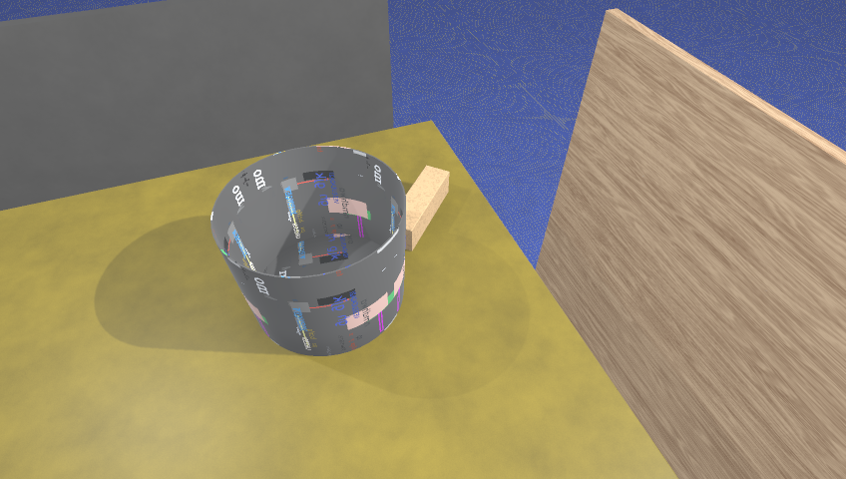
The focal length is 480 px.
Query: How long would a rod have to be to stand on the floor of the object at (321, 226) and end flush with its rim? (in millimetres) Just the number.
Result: 122
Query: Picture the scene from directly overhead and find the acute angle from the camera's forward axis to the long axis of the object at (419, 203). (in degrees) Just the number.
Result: 24
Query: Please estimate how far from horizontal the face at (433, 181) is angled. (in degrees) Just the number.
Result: 0
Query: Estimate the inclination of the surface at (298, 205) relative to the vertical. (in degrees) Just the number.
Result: 3
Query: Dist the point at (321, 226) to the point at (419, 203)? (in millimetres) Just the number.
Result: 117
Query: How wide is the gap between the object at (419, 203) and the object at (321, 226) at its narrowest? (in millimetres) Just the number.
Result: 9
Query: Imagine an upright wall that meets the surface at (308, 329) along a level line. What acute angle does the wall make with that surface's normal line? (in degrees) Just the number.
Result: 87
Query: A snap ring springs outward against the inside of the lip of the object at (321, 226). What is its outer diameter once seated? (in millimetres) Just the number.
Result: 167
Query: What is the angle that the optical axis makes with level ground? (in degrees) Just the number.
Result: 47
